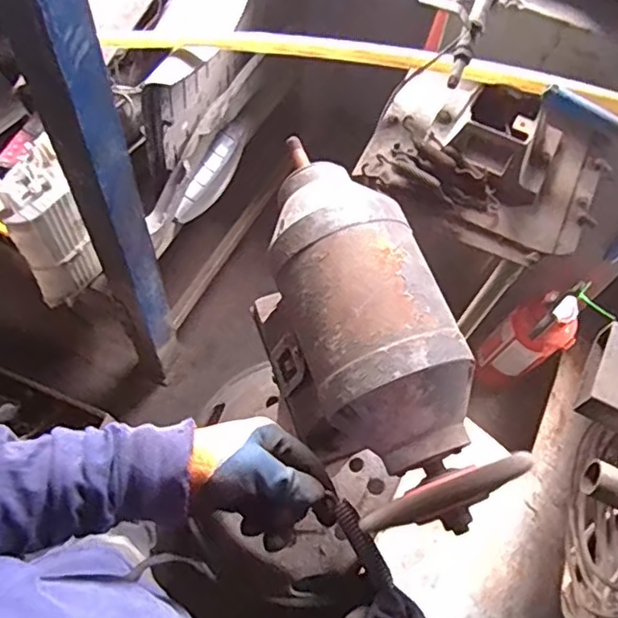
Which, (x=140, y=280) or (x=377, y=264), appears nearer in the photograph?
(x=377, y=264)

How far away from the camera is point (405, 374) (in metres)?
0.43

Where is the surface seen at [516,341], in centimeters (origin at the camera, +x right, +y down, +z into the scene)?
(46.9, 7.4, 137.0)

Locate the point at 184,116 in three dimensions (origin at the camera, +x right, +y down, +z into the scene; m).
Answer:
(-0.263, -0.406, 1.281)

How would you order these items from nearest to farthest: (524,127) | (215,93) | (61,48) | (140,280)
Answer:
(61,48) → (524,127) → (140,280) → (215,93)

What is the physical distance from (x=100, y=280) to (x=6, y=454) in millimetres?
943

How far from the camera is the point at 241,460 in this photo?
45.3cm

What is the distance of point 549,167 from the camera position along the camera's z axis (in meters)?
0.90

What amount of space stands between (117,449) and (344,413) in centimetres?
16.9

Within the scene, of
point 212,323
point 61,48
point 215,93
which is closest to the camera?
point 61,48

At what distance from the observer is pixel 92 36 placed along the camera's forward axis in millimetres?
731

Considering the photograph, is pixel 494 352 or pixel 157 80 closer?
pixel 157 80

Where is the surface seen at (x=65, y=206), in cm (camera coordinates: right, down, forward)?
(-42.5, -18.0, 106.0)

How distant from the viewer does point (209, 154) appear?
1470mm

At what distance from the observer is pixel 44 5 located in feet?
2.11

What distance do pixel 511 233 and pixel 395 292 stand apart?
1.541 ft

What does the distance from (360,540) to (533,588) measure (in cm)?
105.0

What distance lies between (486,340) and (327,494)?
107.3 cm

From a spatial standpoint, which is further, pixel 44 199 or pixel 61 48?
pixel 44 199

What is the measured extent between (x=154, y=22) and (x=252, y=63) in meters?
0.23

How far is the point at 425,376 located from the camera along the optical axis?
438 mm

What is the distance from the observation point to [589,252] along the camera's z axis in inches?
48.42

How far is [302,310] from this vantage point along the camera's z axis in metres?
0.48
